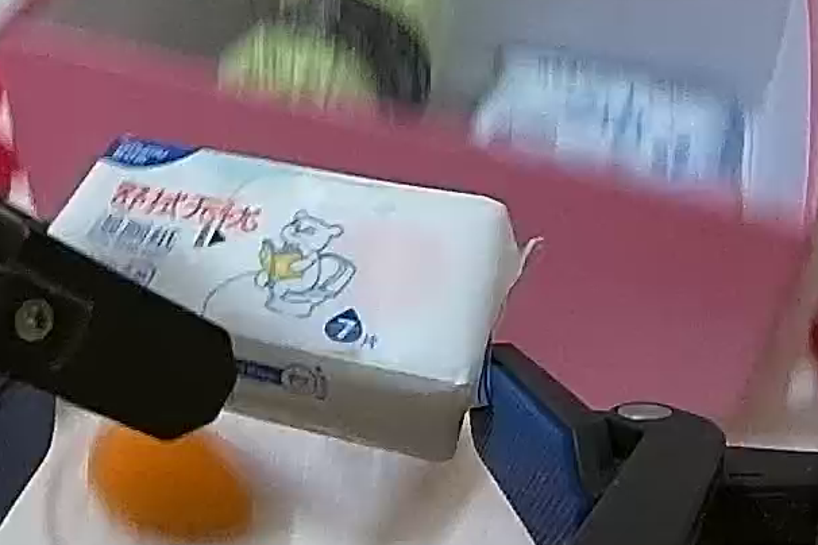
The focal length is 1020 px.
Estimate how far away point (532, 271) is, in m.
0.310
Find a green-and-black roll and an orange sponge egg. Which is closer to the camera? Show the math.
Green-and-black roll: at (338, 30), depth ≈ 41.0 cm
Orange sponge egg: at (169, 482), depth ≈ 29.4 cm
Compare the depths: 29.4 < 41.0
Answer: orange sponge egg
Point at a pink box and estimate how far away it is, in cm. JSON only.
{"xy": [648, 273], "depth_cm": 29.0}
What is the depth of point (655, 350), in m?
0.307
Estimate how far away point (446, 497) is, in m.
0.312
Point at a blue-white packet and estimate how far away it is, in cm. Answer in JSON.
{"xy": [621, 124], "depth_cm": 43.5}
